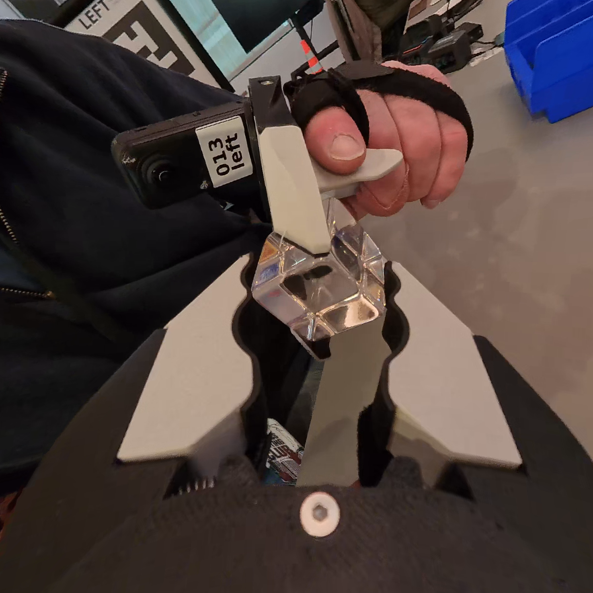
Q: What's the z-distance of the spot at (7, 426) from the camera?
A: About 0.245 m.
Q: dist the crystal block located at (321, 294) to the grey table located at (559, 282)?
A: About 0.265 m.
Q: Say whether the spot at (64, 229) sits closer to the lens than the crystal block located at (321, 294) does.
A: No.
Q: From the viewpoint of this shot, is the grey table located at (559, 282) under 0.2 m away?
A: No.
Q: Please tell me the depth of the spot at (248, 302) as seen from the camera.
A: About 0.104 m.
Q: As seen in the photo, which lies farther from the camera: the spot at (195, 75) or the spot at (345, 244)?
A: The spot at (195, 75).
